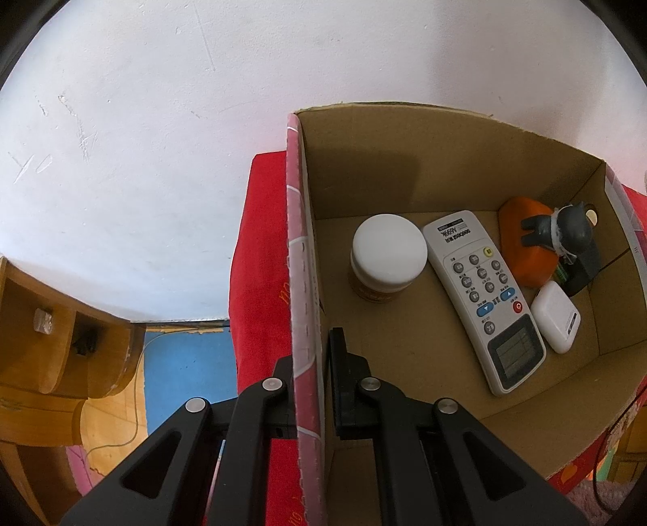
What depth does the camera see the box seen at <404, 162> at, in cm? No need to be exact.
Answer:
About 14 cm
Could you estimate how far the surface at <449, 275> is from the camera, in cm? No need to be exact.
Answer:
About 15 cm
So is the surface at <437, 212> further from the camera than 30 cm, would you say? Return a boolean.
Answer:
False
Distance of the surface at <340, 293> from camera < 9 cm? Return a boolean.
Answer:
False
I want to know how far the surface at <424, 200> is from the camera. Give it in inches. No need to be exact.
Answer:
About 7 in
